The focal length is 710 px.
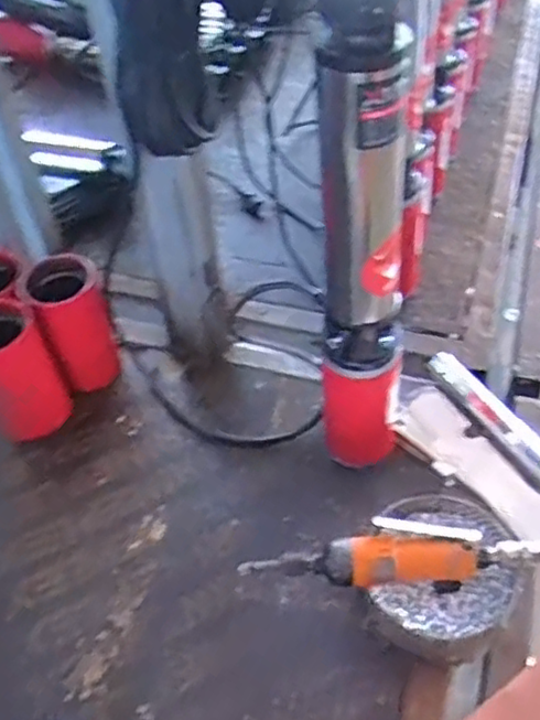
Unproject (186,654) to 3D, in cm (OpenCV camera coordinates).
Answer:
(-7.3, 26.4, 66.9)

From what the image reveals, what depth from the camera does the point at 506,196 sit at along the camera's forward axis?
108.5 cm

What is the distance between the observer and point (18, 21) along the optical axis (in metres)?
1.464

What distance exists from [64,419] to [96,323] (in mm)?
119

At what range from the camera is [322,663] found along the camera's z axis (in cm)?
65.1

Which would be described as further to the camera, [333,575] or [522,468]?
[522,468]

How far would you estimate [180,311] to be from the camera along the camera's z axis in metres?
0.823

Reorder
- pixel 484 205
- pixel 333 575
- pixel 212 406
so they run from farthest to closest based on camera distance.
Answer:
pixel 484 205
pixel 212 406
pixel 333 575

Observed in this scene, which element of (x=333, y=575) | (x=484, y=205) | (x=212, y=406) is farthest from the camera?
(x=484, y=205)

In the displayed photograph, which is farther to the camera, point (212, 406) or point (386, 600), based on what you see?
point (212, 406)

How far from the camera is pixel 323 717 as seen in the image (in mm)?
628

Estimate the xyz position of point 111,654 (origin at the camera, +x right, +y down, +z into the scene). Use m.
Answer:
(-0.141, 0.264, 0.676)

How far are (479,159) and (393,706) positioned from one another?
0.866 metres

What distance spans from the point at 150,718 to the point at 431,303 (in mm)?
569

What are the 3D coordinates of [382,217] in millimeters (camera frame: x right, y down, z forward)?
(85, -107, 525)

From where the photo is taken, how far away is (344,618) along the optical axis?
2.182 feet

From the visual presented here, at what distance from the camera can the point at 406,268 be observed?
0.921 m

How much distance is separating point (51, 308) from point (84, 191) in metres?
0.371

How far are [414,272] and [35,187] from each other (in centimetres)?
50.7

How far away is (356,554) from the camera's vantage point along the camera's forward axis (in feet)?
2.036

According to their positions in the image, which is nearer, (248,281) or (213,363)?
(213,363)

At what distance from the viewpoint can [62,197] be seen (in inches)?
42.94

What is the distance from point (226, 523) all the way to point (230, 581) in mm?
62
